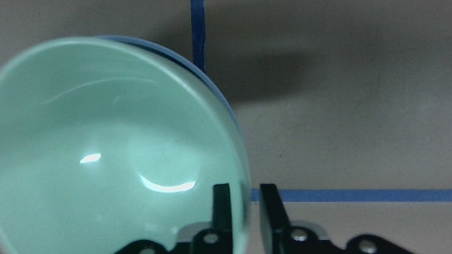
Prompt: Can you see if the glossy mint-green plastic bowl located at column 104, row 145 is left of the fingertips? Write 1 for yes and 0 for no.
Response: 1

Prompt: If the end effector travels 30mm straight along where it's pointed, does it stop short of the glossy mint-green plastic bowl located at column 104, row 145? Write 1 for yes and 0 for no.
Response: 1

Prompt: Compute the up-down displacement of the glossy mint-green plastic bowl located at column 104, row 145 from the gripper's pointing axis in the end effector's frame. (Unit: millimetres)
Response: Up 6mm.

